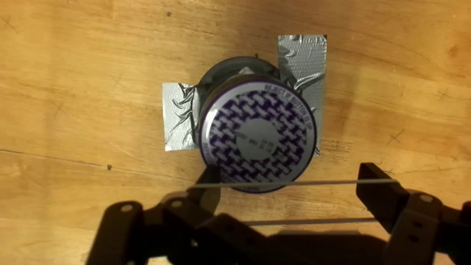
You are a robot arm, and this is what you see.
the purple-and-white lid measured width: 6 cm
